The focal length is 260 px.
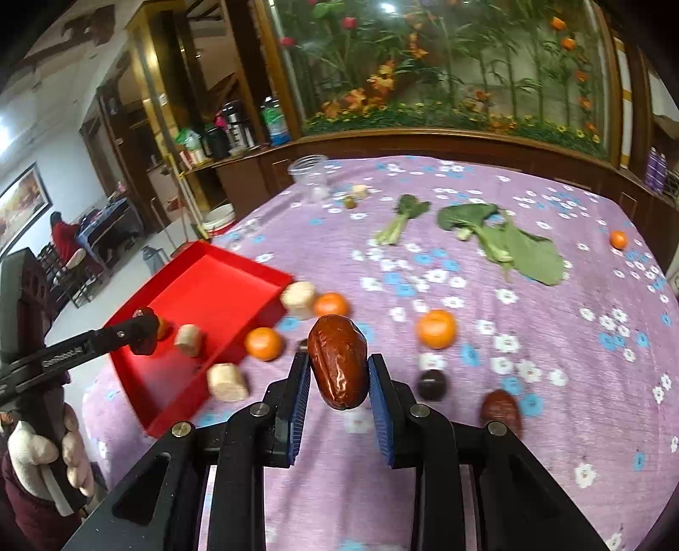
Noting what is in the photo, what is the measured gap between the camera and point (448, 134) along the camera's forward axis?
0.97 meters

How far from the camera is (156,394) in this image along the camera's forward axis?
23.3 cm

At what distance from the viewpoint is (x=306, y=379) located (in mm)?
107

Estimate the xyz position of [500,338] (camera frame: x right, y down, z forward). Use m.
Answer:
(0.159, 0.044, 0.212)

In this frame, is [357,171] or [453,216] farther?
[357,171]

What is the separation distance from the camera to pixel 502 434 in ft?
0.20

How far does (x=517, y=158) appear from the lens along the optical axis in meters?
0.88

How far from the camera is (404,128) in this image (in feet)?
3.54

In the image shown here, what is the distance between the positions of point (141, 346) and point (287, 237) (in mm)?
302

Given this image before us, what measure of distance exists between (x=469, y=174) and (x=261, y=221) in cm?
46.5

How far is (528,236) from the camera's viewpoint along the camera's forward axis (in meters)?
0.30

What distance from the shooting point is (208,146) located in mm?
1391

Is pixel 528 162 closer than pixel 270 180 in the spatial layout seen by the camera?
Yes

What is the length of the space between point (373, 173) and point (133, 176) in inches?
145.64

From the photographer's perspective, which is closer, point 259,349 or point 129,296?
point 259,349

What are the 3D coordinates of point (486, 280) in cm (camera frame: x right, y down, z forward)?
(17.6, -1.4, 26.6)

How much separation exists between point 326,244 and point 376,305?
0.15 meters
